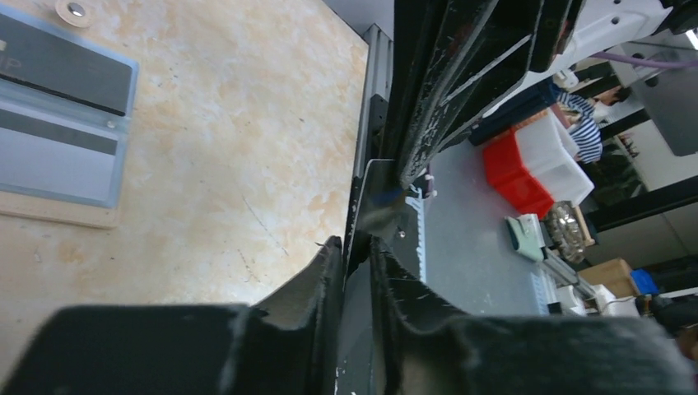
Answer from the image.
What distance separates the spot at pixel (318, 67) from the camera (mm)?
491mm
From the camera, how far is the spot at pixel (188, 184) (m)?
0.285m
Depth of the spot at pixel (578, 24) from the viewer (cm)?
36.2cm
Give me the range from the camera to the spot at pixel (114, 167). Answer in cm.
24.2cm
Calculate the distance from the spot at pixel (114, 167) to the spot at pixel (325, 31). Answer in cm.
40.4cm
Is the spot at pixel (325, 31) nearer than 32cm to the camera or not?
no
